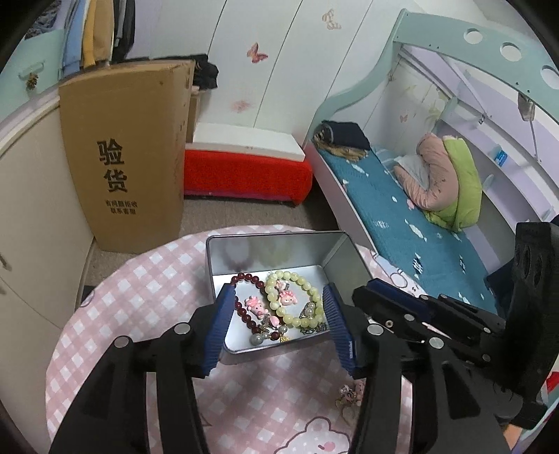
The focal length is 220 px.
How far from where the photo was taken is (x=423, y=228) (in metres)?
1.06

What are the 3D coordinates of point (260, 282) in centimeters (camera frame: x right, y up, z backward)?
(-2.2, -5.2, -22.7)

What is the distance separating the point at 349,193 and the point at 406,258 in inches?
16.64

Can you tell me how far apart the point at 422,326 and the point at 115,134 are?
2.624ft

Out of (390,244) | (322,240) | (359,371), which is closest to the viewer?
(359,371)

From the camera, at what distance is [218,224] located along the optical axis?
47.34 inches

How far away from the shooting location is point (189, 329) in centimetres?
7.3

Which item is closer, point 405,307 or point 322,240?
point 405,307

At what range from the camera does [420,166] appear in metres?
1.22

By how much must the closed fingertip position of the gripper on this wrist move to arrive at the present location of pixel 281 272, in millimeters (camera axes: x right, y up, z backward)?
(1, -7, -108)

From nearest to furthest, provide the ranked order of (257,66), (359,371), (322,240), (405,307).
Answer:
(359,371) < (405,307) < (322,240) < (257,66)

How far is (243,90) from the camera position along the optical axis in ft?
3.59

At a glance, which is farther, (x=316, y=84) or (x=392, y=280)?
(x=316, y=84)

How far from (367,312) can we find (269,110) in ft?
4.60

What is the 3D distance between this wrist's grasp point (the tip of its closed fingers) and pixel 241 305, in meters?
0.09

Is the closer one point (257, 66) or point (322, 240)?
point (322, 240)

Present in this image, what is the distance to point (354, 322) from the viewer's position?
8.3cm

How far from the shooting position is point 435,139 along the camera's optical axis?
43.57 inches

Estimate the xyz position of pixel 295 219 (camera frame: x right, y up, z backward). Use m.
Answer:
(0.093, 0.097, -1.418)

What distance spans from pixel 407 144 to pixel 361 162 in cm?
72.3

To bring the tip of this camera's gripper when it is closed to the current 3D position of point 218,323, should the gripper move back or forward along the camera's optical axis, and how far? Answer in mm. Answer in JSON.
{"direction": "back", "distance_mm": 45}

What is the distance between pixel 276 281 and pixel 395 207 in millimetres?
1090

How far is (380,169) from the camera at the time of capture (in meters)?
1.39

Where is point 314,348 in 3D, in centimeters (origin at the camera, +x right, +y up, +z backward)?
(3.5, -11.7, -19.7)

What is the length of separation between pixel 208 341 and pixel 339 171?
1187mm

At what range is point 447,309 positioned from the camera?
0.385 ft

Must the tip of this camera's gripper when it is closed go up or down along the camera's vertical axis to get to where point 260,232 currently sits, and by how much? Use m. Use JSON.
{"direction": "up", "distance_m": 0.038}
